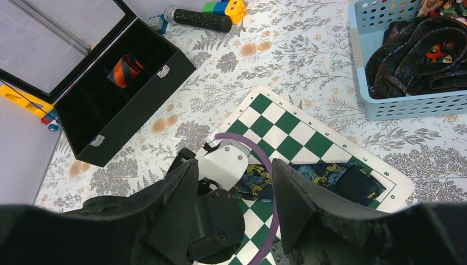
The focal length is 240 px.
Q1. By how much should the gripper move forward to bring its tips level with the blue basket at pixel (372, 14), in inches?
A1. 14.3

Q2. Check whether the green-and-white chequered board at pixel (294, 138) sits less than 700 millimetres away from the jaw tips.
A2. yes

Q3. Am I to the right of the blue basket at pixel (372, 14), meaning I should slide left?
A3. no

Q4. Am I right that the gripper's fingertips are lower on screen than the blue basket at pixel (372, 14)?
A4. yes

